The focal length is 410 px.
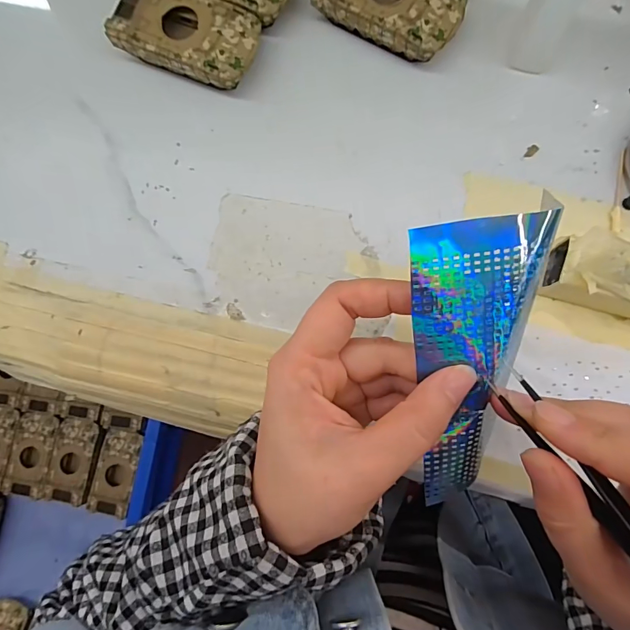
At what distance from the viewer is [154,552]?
0.190 metres

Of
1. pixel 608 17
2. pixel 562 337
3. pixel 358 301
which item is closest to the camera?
pixel 358 301

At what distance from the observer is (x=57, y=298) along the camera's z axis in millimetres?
287

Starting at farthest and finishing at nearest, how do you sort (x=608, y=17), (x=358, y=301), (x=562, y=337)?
(x=608, y=17), (x=562, y=337), (x=358, y=301)

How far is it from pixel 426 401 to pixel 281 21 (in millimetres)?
288

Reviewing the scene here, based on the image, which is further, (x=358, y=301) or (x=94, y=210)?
(x=94, y=210)

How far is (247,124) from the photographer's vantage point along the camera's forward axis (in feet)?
0.972

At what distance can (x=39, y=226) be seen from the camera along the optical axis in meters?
0.302

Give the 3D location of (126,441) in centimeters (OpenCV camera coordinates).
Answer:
(-22.3, 15.2, 49.0)

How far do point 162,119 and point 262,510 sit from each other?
0.889ft

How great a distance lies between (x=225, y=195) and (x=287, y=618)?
251 mm

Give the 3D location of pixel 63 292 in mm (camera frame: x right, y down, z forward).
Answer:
(-170, -14, 288)

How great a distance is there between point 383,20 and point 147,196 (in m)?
0.195

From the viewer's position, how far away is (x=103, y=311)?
0.282 m

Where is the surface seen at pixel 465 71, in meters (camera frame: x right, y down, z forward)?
(0.104, -0.167, 0.287)

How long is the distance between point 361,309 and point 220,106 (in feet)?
0.692

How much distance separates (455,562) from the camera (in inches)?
10.74

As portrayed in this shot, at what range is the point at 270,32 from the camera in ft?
0.989

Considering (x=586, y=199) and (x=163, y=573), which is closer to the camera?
(x=163, y=573)

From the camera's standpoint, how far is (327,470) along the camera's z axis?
0.154 m

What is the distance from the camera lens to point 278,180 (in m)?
0.289

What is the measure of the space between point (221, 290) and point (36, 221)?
0.143m
